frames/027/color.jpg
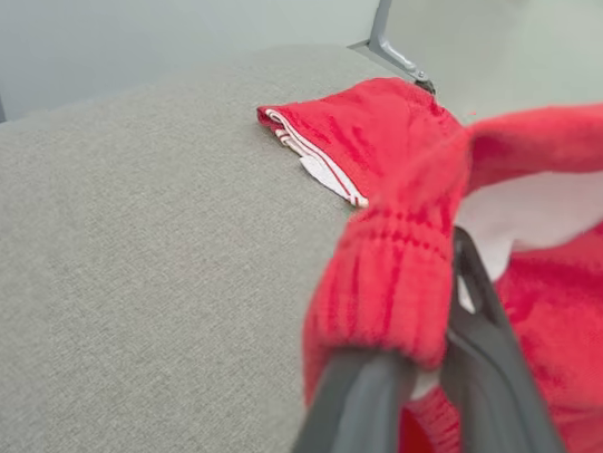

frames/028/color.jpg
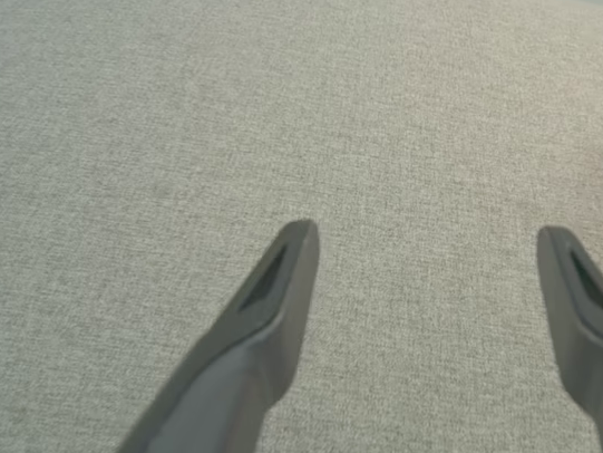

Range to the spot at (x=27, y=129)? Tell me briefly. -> Roughly 26.1 cm from the viewpoint.
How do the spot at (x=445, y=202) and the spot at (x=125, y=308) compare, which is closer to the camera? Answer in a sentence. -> Pretty sure it's the spot at (x=125, y=308).
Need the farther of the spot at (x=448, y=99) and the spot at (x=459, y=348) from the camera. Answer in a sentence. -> It would be the spot at (x=448, y=99).
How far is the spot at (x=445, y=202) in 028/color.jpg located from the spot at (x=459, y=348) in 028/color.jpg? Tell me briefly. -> Somewhere around 7.1 cm.
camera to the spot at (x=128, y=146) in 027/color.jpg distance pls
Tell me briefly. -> Estimated at 52.7 cm.
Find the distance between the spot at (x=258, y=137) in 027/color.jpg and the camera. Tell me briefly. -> Approximately 56.8 cm.
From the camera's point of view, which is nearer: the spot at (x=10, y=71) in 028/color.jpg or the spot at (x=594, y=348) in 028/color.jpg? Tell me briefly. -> Closer: the spot at (x=594, y=348) in 028/color.jpg
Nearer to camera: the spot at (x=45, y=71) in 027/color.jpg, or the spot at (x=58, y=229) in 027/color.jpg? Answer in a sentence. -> The spot at (x=58, y=229) in 027/color.jpg sits closer.
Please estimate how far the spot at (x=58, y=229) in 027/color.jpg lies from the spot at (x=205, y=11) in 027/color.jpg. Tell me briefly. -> Approximately 63.1 cm.
